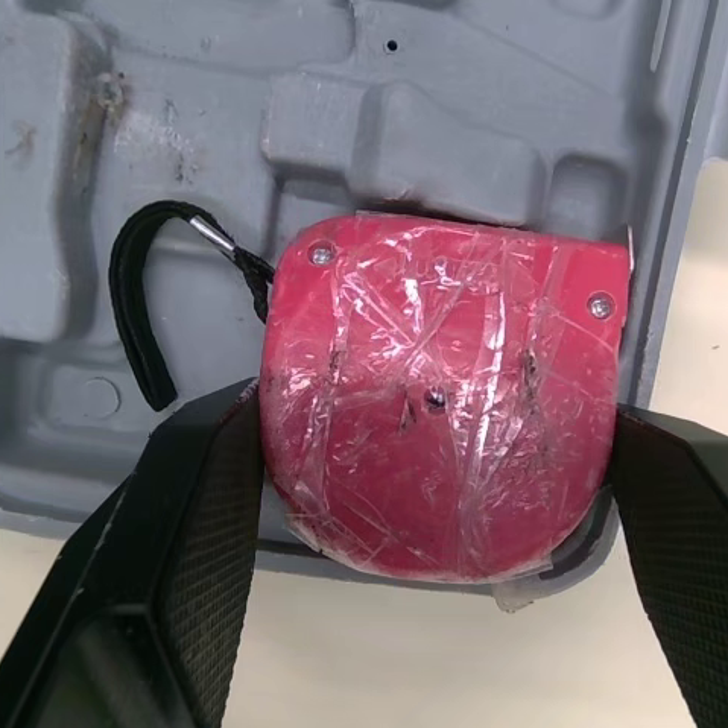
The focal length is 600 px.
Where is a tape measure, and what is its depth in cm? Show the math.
Location: (441, 441)
Endpoints: (340, 559), (377, 214)
Apparent size = sqrt((377 - 340)**2 + (559 - 214)**2) = 347 px
True size ~ 5.5 cm
Depth = focal length * true size / apparent size = 600 * 5.5 / 347 = 9.5 cm
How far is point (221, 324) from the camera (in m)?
0.111
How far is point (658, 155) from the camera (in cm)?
10.1
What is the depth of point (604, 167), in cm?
10.7
